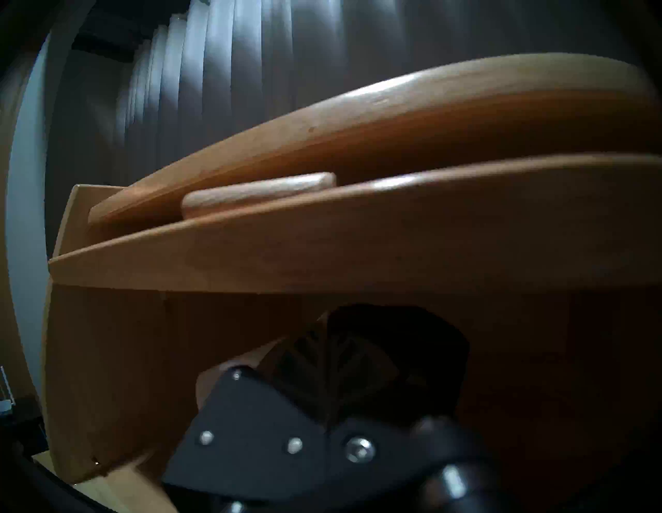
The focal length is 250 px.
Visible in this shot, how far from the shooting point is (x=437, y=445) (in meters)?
0.047

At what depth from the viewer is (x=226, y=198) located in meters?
0.063

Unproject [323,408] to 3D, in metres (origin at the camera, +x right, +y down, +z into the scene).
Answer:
(-0.001, 0.041, 0.064)

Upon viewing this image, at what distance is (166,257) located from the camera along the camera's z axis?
6.4cm

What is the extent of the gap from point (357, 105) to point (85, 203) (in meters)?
0.212

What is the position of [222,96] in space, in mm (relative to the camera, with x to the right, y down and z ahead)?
(-518, -782, 1152)

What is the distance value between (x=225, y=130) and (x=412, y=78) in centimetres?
132.0

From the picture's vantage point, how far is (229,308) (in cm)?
27.9

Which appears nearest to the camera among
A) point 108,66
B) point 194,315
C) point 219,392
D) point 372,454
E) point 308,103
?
point 372,454

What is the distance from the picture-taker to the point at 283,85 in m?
1.005

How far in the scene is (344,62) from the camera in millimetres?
907

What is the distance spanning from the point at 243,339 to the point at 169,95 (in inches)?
68.94

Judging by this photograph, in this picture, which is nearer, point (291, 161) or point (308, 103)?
point (291, 161)

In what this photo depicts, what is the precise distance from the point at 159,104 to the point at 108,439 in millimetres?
1901

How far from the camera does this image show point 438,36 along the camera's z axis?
0.757m

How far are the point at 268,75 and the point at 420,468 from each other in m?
1.318

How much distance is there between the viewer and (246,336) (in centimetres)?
29.6

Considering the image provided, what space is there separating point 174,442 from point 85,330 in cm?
12.1

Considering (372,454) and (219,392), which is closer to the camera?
(372,454)

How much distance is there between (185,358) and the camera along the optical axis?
22.5 centimetres

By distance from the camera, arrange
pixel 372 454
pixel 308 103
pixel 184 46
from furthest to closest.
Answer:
pixel 184 46 → pixel 308 103 → pixel 372 454

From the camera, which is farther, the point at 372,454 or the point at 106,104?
the point at 106,104

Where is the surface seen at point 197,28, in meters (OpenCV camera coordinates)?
(-0.802, -1.391, 1.255)
